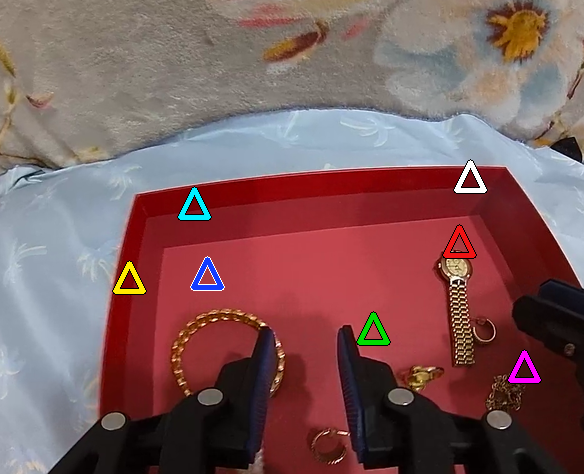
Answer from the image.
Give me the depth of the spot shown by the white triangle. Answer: 190 mm
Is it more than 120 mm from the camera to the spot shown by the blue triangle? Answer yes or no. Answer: Yes
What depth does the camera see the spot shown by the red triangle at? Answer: 206 mm
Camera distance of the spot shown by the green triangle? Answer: 171 mm
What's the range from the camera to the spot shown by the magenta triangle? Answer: 148 mm
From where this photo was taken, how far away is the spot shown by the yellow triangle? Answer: 150 mm
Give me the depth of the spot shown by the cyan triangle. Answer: 183 mm
